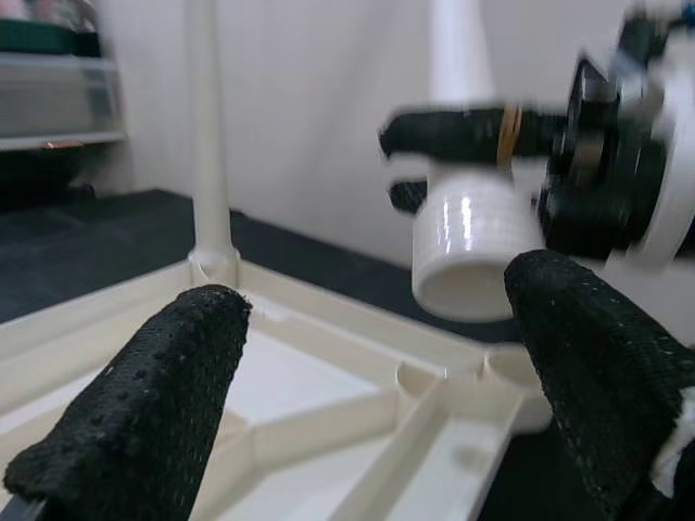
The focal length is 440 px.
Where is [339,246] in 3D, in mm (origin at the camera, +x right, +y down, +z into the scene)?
(-18, -19, 649)

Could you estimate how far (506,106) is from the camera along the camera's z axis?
0.180 metres

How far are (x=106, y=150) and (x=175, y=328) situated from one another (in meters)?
0.989

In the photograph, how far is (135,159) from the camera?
2.917 ft

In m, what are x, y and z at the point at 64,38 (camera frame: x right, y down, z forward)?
(-0.529, -0.409, 0.803)

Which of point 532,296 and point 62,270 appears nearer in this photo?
point 532,296

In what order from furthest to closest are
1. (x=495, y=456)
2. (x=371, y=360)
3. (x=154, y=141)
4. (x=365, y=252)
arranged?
(x=154, y=141) > (x=365, y=252) > (x=371, y=360) > (x=495, y=456)

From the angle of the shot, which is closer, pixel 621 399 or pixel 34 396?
pixel 621 399

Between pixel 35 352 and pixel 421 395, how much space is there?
0.283 meters

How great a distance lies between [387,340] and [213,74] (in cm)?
30.0

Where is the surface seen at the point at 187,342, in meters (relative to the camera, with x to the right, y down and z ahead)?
(-0.027, 0.013, 0.071)

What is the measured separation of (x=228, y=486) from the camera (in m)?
0.242

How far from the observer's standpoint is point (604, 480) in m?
0.066

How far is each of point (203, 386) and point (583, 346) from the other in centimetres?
6.5

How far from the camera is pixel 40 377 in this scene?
0.312 m

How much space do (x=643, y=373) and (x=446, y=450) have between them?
24.5 cm

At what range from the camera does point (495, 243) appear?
15.6cm

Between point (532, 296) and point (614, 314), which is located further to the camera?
point (532, 296)

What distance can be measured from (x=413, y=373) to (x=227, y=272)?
0.805ft

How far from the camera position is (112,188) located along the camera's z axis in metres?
0.954

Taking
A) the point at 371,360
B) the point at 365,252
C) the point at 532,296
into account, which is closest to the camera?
the point at 532,296

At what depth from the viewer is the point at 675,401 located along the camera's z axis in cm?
5.6

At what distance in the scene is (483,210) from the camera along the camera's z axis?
16.7 cm
